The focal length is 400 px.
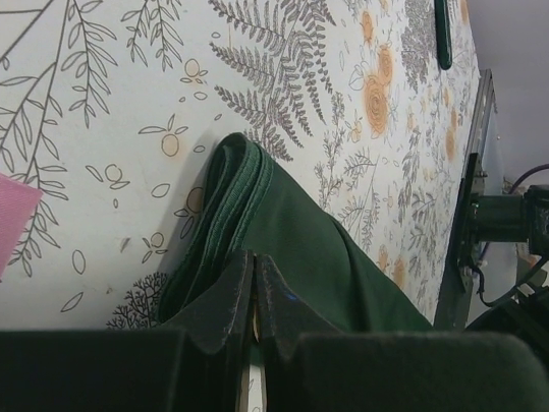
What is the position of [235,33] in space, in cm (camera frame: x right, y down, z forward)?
(-1.7, -7.7, 17.8)

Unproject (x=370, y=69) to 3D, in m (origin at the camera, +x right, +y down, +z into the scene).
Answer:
(0.070, -0.100, 0.296)

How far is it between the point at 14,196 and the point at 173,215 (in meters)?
0.06

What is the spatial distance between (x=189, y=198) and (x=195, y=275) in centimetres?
3.4

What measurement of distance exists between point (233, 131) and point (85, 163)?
71 mm

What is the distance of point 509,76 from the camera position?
2.220 ft

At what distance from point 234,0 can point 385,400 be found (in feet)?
0.60

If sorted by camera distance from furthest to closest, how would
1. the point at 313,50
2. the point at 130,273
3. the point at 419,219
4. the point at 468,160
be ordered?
the point at 468,160 → the point at 419,219 → the point at 313,50 → the point at 130,273

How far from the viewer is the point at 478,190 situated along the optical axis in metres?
0.57

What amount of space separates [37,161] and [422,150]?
354 millimetres

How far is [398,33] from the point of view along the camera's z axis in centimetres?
34.6

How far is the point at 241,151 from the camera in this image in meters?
0.15

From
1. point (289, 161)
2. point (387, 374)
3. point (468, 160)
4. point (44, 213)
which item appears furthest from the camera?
point (468, 160)

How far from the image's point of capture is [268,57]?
0.20 meters

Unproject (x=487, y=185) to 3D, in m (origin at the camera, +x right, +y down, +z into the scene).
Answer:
(0.348, -0.033, 0.665)

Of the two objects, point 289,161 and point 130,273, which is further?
point 289,161

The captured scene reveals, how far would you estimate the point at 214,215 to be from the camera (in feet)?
0.46

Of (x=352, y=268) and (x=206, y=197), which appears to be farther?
(x=352, y=268)

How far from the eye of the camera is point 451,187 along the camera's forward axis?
48.3cm

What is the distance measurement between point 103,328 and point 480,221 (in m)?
0.51

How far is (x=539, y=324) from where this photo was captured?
282 millimetres

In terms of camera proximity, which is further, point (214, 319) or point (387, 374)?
point (214, 319)

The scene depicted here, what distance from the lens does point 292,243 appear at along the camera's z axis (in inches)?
7.11
